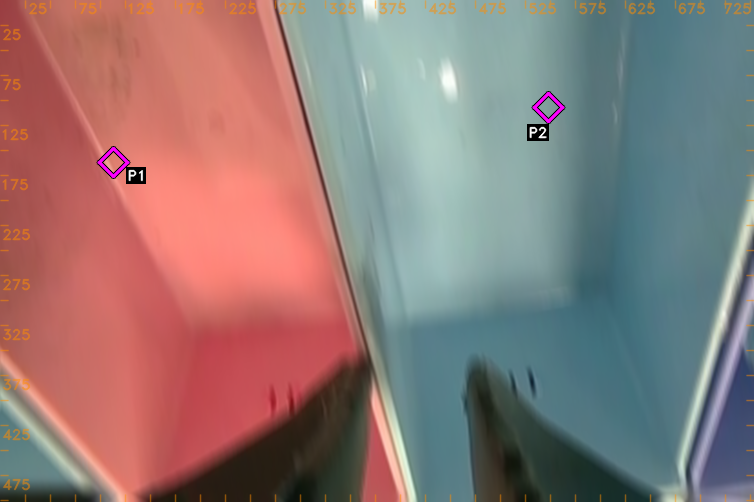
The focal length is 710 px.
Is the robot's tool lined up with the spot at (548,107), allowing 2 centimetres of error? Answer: no
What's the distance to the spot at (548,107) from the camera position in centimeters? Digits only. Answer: 19.1
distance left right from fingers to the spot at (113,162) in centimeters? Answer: left: 8.2
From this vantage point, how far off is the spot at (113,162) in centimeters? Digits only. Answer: 19.0
